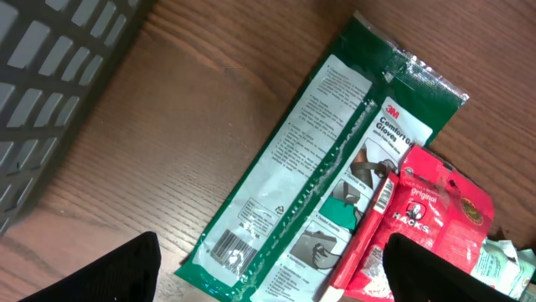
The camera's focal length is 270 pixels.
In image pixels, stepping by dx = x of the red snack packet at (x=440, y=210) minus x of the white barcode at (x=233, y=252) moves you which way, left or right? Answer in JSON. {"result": "right"}
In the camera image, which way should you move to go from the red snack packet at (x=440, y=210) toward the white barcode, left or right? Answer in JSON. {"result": "left"}
